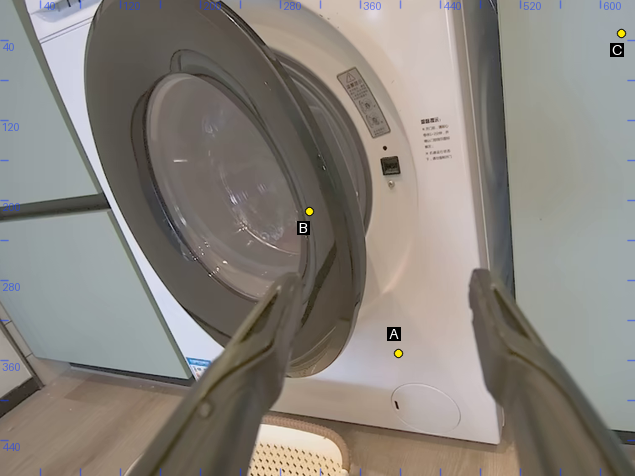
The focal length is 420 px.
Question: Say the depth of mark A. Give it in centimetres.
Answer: I'd say 61.3 centimeters.

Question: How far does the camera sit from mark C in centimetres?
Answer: The depth is 31.9 centimeters.

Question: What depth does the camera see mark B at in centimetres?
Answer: That's 41.6 centimeters.

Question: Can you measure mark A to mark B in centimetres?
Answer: Best guess: 31.0 centimeters.

